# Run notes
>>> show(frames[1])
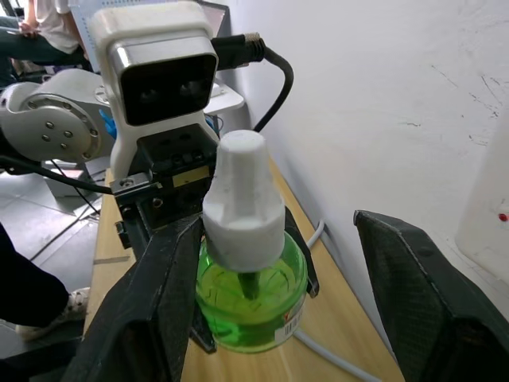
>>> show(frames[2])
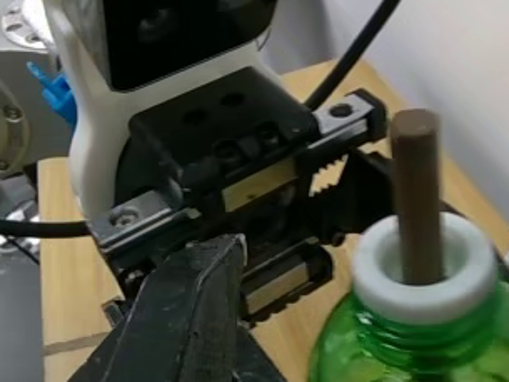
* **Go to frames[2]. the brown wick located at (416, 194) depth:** 9.7 centimeters
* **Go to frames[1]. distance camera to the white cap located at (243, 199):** 9.1 centimeters
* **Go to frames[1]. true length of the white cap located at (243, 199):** 4.5 centimeters
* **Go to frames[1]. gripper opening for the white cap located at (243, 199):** 2.5 centimeters
